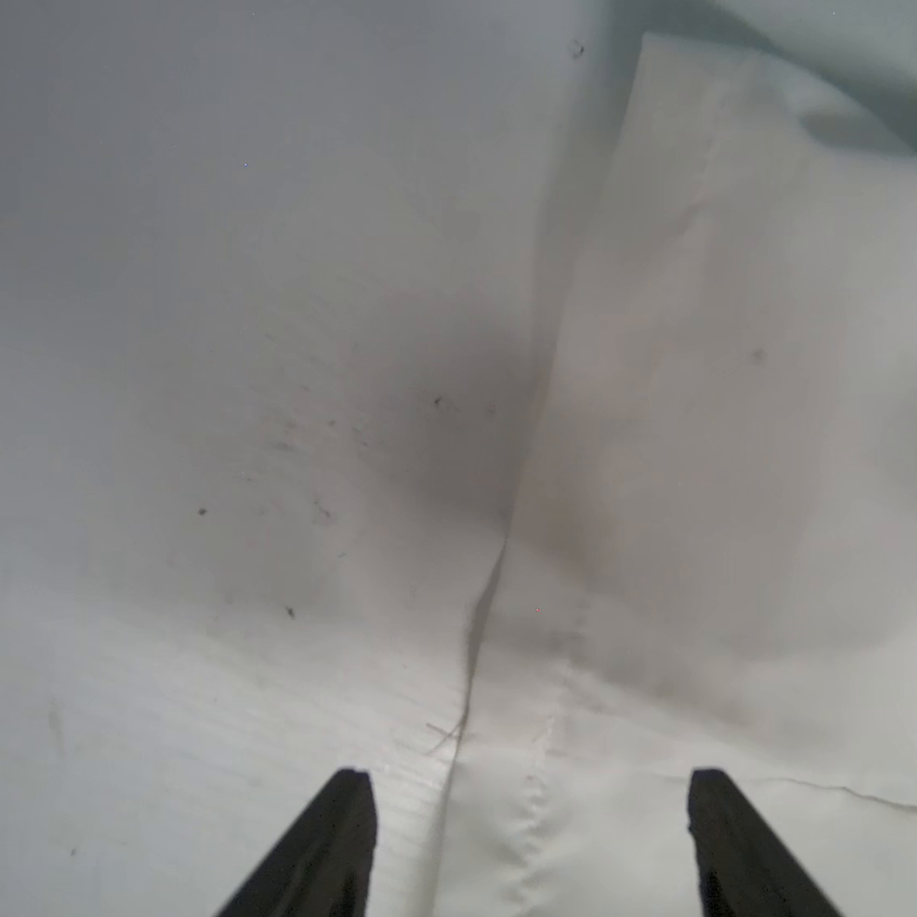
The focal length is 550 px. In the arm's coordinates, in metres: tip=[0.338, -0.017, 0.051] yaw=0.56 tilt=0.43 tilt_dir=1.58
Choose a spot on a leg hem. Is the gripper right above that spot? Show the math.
Leg hem: pixel (824, 510)
Going straight down, the gripper lands at: (502, 690)
Gap right in the picture ≈ 0.080 m
Gap up in the picture ≈ 0.039 m
Picture right, in the arm's axes = (cos(yaw), sin(yaw)) = (cos(0.56), sin(0.56)) = (0.847, 0.531)
Picture up, in the arm's axes = (-sin(yaw), cos(yaw)) = (-0.531, 0.847)
Move = gap right × picture right + gap up × picture up = 0.080 × (0.847, 0.531) + 0.039 × (-0.531, 0.847) = (0.047, 0.076) m
New position = tip + move = (0.338, -0.017) + (0.047, 0.076) = (0.385, 0.059) m
Length of the move = √(0.047² + 0.076²) = 0.089 m
Lined up (within 0.02 m)? 0.089 ≥ 0.02, so no
